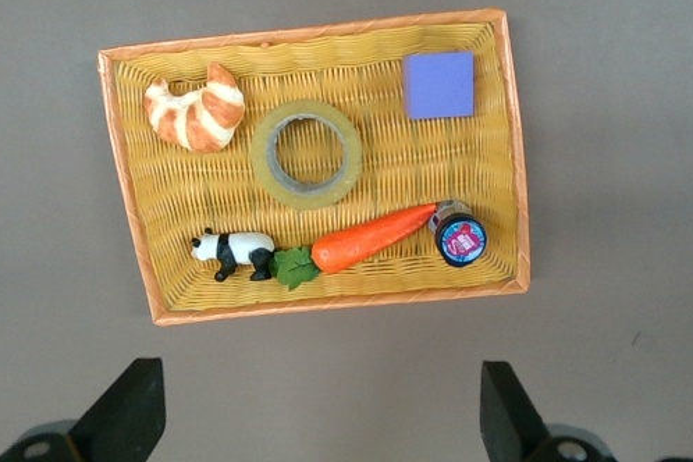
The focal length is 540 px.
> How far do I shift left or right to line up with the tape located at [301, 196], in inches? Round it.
Left 2 inches.
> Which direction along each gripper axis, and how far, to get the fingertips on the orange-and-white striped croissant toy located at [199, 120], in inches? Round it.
Left 6 inches, up 4 inches, forward 15 inches.
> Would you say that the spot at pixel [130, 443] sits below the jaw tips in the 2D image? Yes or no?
Yes.
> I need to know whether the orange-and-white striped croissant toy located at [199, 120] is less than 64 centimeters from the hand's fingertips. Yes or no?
Yes.
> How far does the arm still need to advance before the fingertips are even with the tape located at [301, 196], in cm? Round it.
Roughly 39 centimeters.
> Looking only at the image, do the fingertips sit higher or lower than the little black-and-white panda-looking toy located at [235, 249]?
Lower.
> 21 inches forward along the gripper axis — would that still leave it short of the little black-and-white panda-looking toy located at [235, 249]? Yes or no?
No.
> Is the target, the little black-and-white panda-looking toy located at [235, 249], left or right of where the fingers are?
Left.
